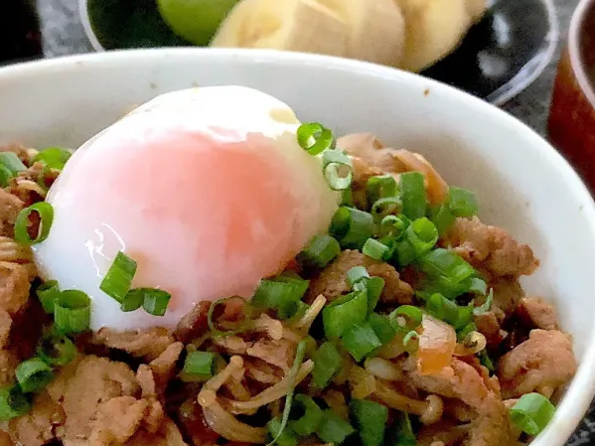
the depth at the rice bowl with meat at pixel (x=199, y=346)?
Answer:
261 millimetres from the camera.
the depth at the poached egg?
Answer:
268 millimetres from the camera.
the depth at the black plate?
Answer:
361 millimetres from the camera.
the depth at the spot at pixel (x=206, y=344)?
Answer:
262 millimetres from the camera.
